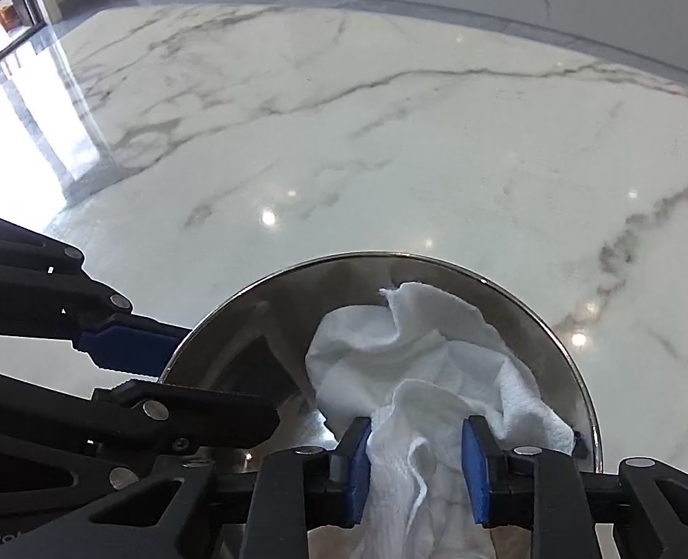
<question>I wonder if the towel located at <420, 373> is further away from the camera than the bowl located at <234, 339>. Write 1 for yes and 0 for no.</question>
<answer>0</answer>
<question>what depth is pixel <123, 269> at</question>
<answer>Approximately 11.4 inches</answer>
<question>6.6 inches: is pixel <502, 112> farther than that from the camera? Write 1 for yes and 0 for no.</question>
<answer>1</answer>
